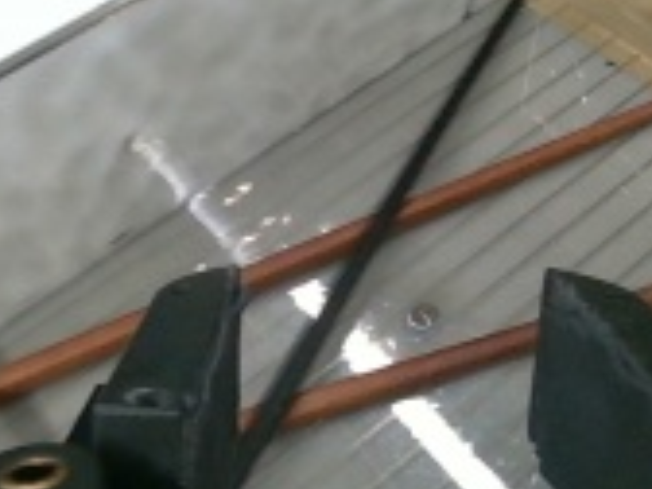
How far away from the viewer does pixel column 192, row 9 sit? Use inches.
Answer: Around 8.1in
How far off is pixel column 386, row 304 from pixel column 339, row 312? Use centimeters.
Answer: Around 1.3cm
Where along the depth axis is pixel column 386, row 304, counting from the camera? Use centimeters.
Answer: Around 22.7cm
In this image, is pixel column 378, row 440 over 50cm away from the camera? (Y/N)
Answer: N
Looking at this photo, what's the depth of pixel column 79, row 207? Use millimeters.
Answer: Around 224mm
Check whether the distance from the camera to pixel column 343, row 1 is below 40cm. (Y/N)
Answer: Y
